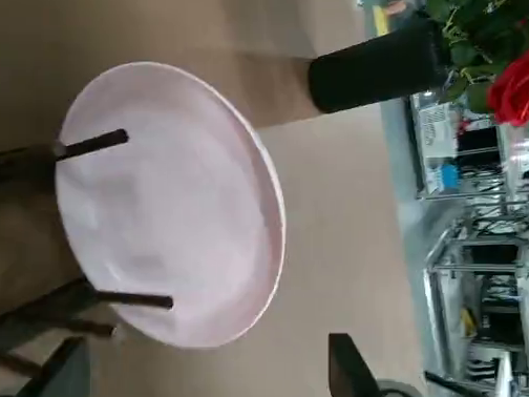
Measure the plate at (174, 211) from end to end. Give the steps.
True size ≈ 17.7 cm
Edges: (106, 73), (237, 336)
Size in pixels = sqrt((237 - 106)^2 + (336 - 73)^2) = 294 px
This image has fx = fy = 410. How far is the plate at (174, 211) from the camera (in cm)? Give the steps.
Distance = focal length * true size / size in pixels = 410 * 17.7 / 294 = 24.7 cm
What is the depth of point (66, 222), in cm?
30.2
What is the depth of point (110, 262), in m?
0.303
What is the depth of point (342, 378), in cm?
11.6
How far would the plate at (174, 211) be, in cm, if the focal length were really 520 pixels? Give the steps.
Distance = focal length * true size / size in pixels = 520 * 17.7 / 294 = 31.3 cm
